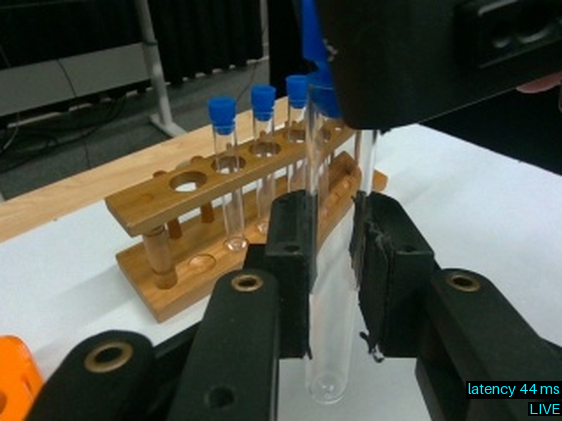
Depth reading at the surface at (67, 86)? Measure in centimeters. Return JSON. {"value_cm": 151.9}
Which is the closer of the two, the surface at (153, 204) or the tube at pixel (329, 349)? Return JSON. {"value": "tube at pixel (329, 349)"}
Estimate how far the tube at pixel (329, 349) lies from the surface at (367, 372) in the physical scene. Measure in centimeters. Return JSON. {"value_cm": 14.3}
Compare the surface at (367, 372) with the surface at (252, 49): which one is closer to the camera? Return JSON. {"value": "surface at (367, 372)"}
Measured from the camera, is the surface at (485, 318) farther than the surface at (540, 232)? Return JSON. {"value": false}
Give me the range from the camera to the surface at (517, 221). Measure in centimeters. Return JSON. {"value_cm": 33.1}
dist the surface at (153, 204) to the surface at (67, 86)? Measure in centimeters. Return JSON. {"value_cm": 158.1}
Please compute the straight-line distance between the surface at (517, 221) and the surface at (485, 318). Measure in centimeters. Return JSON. {"value_cm": 32.4}
